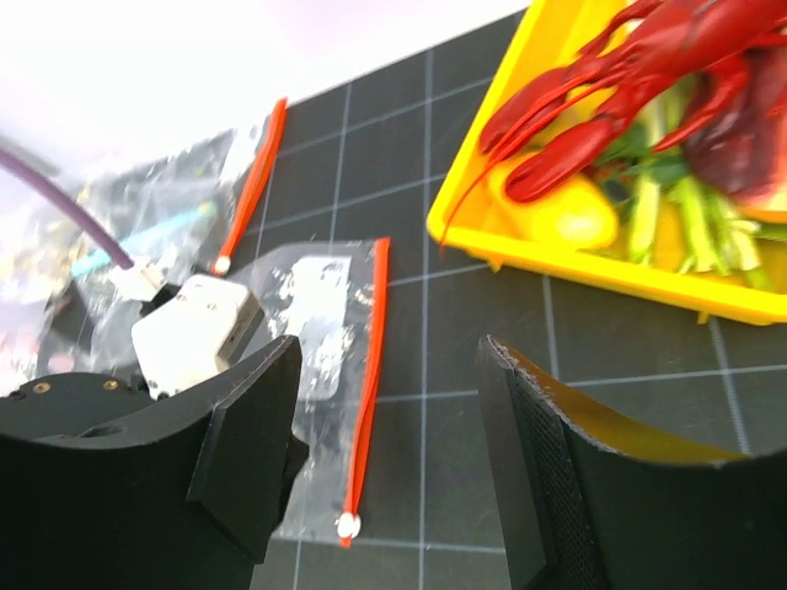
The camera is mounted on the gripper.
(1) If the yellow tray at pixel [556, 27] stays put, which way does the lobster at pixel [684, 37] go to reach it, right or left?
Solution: left
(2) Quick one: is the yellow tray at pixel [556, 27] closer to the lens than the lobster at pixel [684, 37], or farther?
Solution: farther
